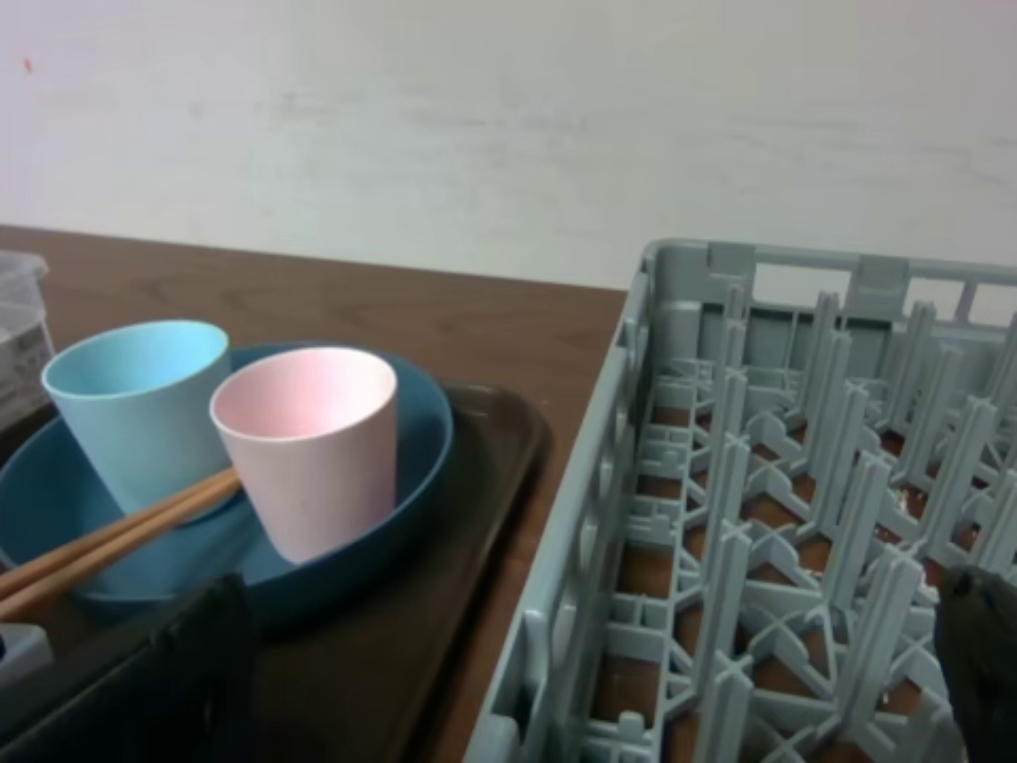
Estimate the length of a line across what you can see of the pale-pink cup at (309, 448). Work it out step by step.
Actual size ≈ 6.7 cm
Opposite edges: (242, 479), (395, 410)
Size in pixels = sqrt((395 - 242)^2 + (479 - 410)^2) = 168 px
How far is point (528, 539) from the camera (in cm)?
35.2
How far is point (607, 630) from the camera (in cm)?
28.5
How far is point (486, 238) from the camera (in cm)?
63.5
